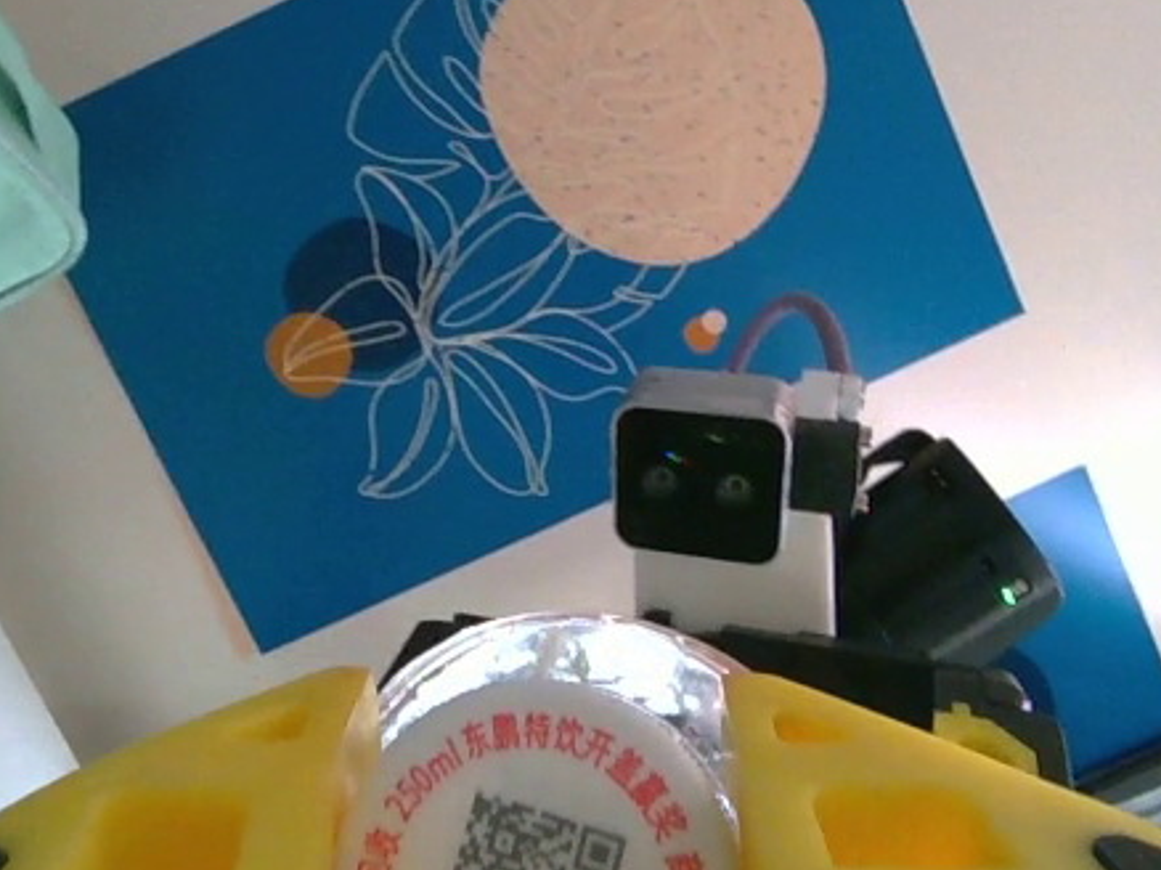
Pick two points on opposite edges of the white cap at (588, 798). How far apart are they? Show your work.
Physical span ≈ 2.4 cm
Opposite edges: (367, 798), (730, 798)
Span in the image = 730 - 367 = 363 px
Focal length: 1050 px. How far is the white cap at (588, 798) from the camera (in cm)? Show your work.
Depth = focal length · physical span / span in the image = 1050 · 2.4 / 363 = 6.9 cm
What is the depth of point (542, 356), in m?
0.746
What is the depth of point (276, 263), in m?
0.733
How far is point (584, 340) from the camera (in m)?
0.745
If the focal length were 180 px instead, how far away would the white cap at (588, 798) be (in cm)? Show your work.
Depth = focal length · physical span / span in the image = 180 · 2.4 / 363 = 1.2 cm
